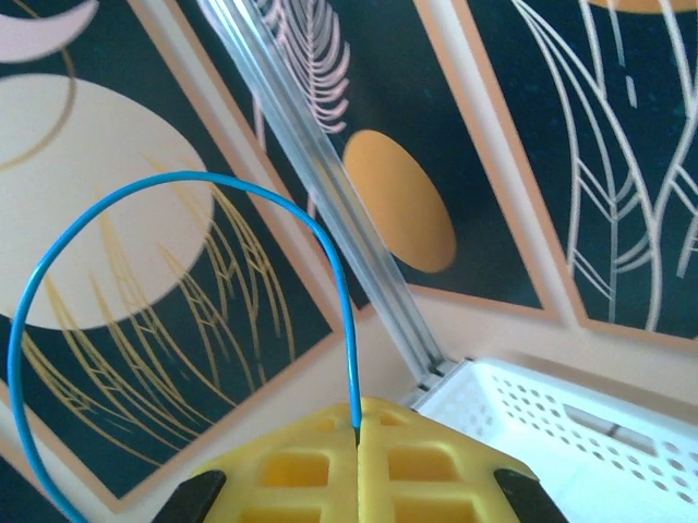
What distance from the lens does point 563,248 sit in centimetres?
32.4

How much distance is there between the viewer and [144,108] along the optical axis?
45.4 centimetres

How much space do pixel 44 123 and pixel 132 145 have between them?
3.08 inches

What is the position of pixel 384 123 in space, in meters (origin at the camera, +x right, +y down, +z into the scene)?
(0.034, -0.135, 0.406)

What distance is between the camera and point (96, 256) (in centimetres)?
44.5

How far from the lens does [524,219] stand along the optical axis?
338 millimetres

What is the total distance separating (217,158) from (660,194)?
1.373ft

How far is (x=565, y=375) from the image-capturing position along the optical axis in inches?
16.19

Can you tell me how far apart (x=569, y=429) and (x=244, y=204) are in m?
0.40

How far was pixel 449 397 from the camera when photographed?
1.319 feet

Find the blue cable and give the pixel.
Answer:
(351, 349)

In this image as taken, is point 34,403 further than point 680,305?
Yes

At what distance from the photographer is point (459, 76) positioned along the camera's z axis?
305mm

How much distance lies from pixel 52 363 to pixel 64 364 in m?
0.01

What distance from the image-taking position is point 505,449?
0.41m

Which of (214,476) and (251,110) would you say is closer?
(214,476)

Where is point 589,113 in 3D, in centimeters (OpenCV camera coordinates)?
(13.9, -8.8, 24.7)

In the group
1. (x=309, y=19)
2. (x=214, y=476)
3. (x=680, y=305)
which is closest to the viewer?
(x=214, y=476)
